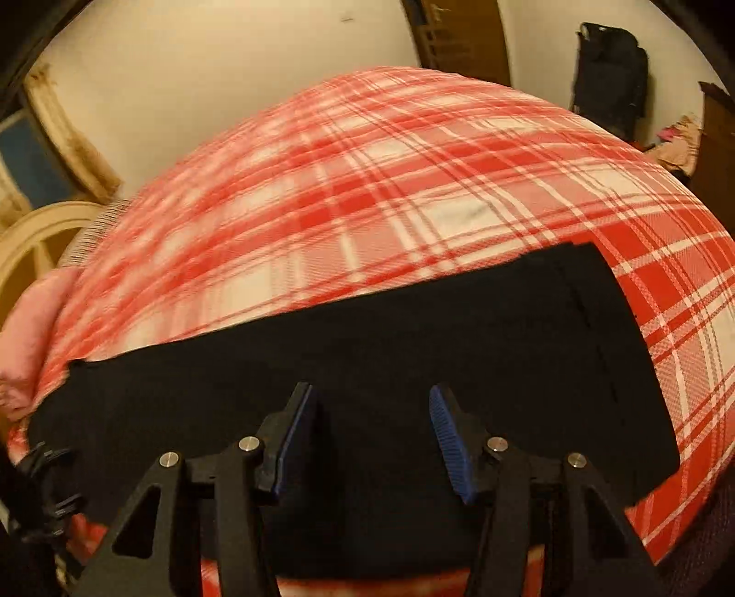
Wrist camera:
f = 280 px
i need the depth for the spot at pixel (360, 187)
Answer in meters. about 0.248 m
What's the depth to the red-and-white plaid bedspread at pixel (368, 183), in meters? about 0.250 m
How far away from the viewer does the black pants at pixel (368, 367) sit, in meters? about 0.132 m
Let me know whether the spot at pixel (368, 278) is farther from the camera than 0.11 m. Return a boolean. true
